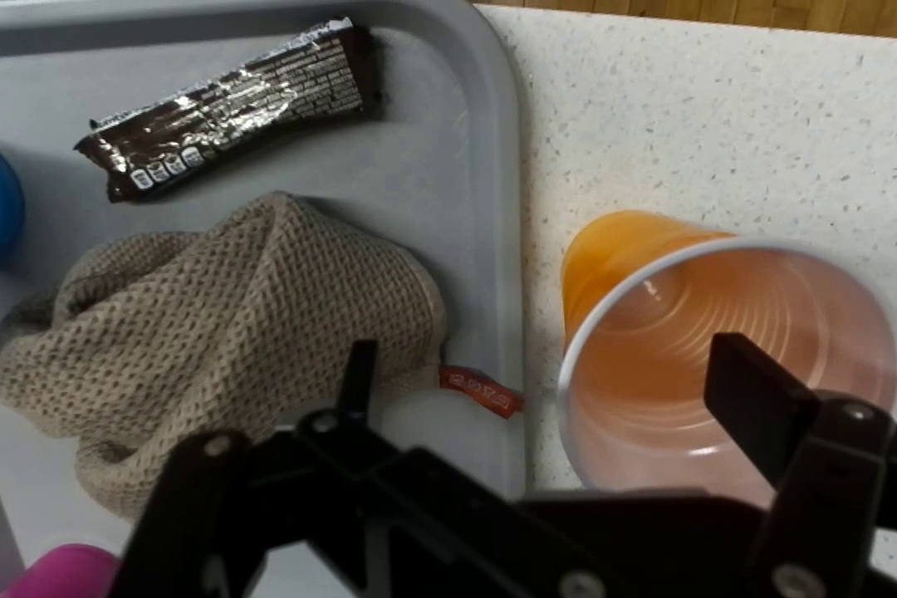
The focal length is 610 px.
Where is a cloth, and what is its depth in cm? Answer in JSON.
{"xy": [251, 324], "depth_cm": 20.8}
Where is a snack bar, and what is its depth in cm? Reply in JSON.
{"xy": [230, 112], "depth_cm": 23.1}
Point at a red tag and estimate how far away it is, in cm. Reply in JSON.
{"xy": [480, 390], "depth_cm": 28.2}
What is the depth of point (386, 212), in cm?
26.9
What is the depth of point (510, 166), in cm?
24.6
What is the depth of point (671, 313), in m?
0.267
